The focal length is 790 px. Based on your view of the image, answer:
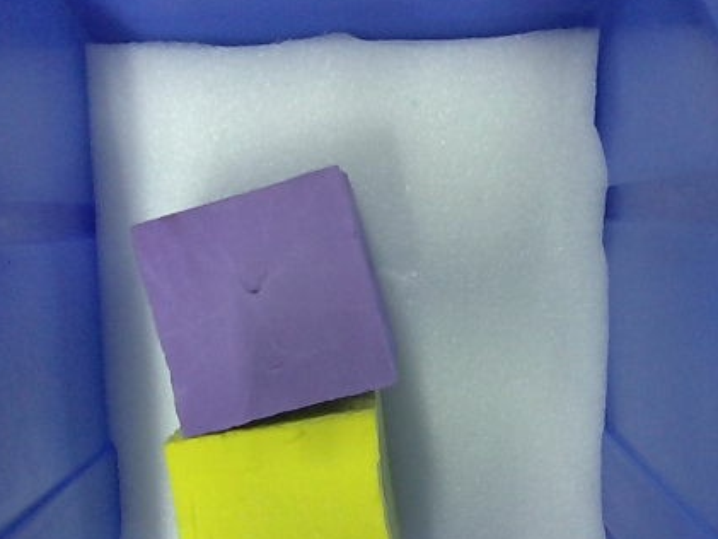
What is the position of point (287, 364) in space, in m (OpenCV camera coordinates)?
(-0.019, 0.025, 0.210)

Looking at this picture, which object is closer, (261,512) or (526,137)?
(261,512)

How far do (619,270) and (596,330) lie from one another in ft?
0.081

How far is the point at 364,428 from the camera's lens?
210mm

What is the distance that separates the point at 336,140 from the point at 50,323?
107mm

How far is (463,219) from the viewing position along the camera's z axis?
26.4 centimetres

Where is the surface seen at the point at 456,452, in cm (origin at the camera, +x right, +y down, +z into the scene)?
(3.3, 6.3, 26.9)

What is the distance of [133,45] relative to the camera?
10.48 inches

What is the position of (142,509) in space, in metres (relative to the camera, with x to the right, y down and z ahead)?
(-0.075, 0.084, 0.274)

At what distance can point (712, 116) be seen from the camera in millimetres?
181

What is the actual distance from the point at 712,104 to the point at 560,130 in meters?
0.082

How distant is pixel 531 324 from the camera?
0.265m

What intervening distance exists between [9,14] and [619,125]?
181 millimetres

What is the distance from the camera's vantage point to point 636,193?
0.232 metres

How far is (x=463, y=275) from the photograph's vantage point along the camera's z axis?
26.5 cm

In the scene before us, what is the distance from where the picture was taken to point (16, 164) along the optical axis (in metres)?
0.222

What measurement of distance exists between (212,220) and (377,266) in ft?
0.242

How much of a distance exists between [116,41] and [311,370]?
136mm

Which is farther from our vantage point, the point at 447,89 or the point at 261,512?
the point at 447,89

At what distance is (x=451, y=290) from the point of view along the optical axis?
10.47 inches

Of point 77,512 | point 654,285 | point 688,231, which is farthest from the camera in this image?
point 77,512

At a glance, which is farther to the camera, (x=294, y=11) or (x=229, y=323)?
(x=294, y=11)

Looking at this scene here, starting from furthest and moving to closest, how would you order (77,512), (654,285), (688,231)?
(77,512) > (654,285) > (688,231)
